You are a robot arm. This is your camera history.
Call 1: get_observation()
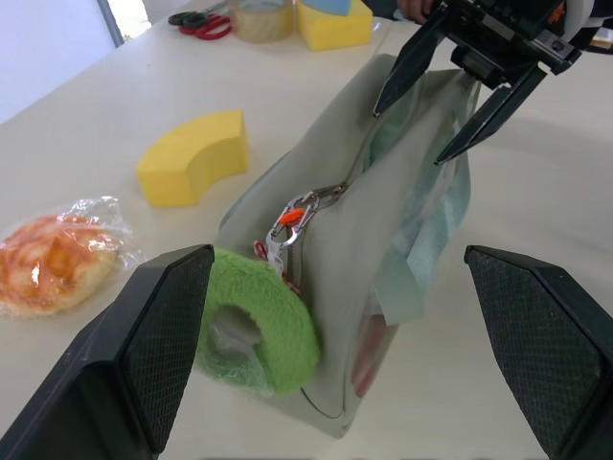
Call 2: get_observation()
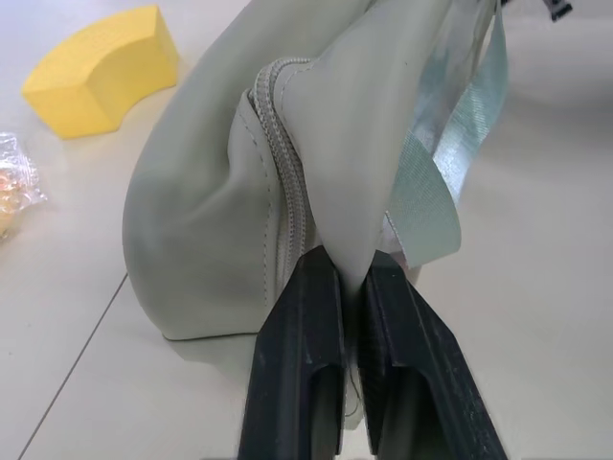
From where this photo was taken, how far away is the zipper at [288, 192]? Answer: Approx. 94 millimetres.
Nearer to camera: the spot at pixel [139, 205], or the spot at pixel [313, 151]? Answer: The spot at pixel [313, 151].
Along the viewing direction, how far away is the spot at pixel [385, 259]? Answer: Approx. 78 millimetres.
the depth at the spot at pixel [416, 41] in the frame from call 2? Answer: Approx. 80 millimetres.
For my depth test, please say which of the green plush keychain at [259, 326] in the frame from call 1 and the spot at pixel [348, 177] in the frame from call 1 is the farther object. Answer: The spot at pixel [348, 177] in the frame from call 1.
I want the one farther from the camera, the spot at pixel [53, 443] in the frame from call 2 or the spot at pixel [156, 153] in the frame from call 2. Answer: The spot at pixel [53, 443] in the frame from call 2.
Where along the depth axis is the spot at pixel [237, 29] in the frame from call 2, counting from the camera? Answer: Approx. 115 millimetres.
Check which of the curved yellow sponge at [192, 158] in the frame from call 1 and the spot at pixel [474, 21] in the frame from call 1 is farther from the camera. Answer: The curved yellow sponge at [192, 158] in the frame from call 1.
